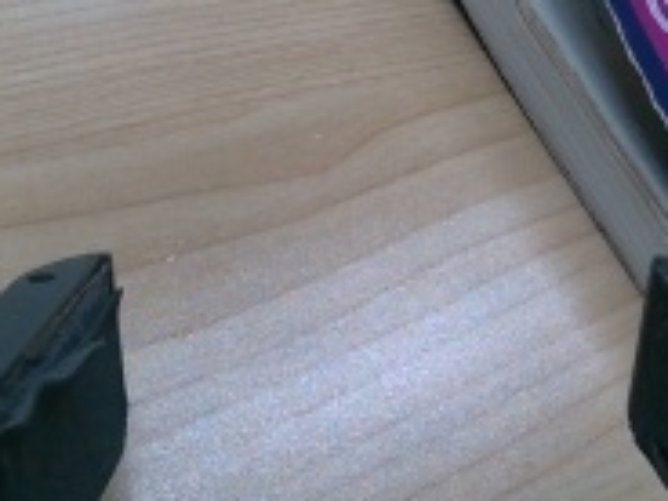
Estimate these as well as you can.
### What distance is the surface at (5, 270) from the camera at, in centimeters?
12.4 cm

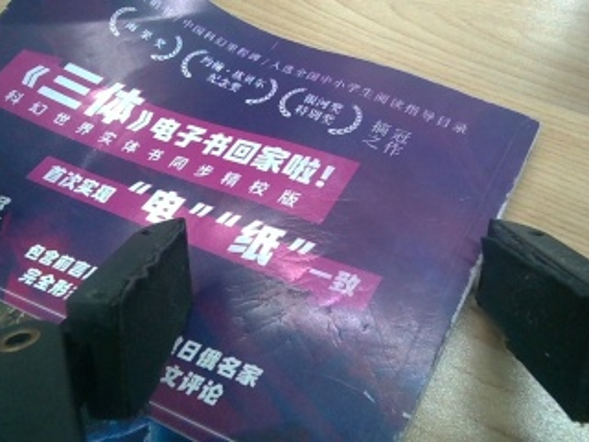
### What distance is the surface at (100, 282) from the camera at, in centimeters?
6.1 cm

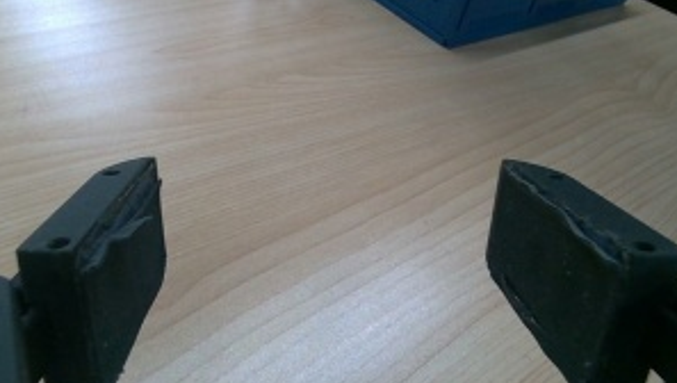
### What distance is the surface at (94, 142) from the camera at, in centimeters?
23.0 cm

